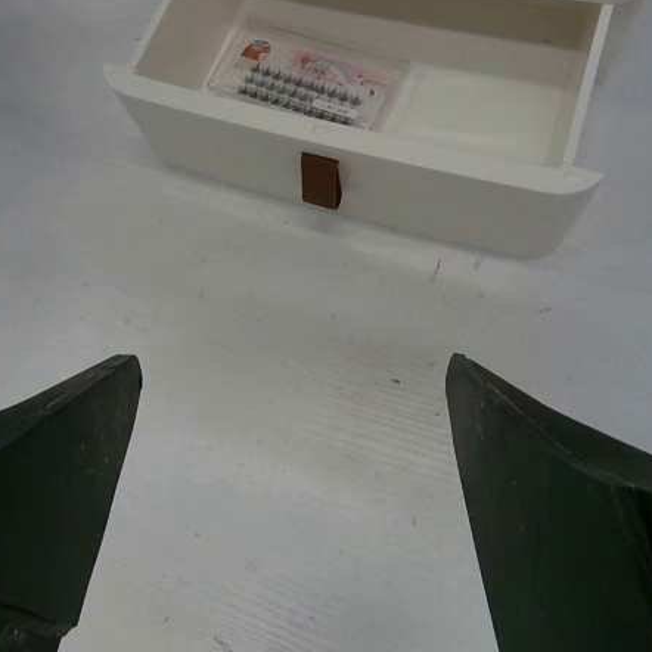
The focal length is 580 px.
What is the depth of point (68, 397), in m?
0.110
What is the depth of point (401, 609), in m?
0.284
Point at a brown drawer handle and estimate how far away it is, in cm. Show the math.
Pixel: (320, 171)
Edge pixels: (301, 181), (340, 181)
Size in the image = 340 - 301 = 39 px
Real size ~ 2.2 cm
Depth = focal length * real size / size in the image = 580 * 2.2 / 39 = 32.7 cm
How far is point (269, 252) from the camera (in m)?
0.354
